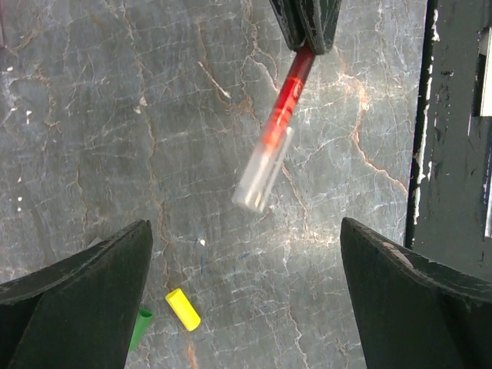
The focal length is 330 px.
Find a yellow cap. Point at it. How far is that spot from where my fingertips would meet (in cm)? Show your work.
Where the fingertips would meet: at (245, 227), depth ≈ 14.9 cm
Yellow cap: at (177, 300), depth ≈ 24.2 cm
Forward = object depth - fingertip depth = 24.2 - 14.9 = 9.3 cm
Right of the fingertips ≈ -5.0 cm
Down from the fingertips ≈ 6.5 cm
Straight-line distance = √(forward² + right² + down²) = √(9.3² + (-5.0)² + 6.5²) = 12.4 cm
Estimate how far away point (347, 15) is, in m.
0.248
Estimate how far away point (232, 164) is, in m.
0.247
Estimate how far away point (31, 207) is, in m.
0.234
